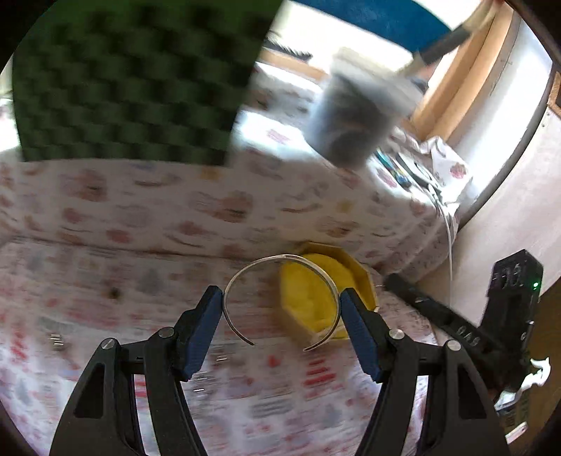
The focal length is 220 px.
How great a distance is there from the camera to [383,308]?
0.289 meters

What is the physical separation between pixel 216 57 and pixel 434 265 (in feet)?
1.451

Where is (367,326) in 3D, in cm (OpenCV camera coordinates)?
(3.7, 3.9, 7.9)

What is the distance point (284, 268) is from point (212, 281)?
79 mm

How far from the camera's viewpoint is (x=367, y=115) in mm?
148

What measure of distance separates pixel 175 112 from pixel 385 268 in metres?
0.376

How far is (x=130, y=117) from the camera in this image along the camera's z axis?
0.261 ft

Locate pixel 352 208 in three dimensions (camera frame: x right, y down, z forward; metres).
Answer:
(0.074, -0.026, 0.208)

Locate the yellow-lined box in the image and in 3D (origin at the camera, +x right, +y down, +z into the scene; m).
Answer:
(354, 277), at (0.098, 0.056, 0.263)

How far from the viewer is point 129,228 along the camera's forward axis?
0.175 meters

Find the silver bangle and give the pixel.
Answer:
(281, 298)

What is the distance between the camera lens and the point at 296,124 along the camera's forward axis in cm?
20.9

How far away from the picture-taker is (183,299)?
19.7cm

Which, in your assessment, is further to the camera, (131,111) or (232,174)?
(232,174)

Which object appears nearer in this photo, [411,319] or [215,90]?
[215,90]

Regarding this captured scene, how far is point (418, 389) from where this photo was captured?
0.213 meters

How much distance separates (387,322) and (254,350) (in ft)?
0.682

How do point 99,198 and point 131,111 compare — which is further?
point 99,198

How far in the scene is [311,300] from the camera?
0.234 meters
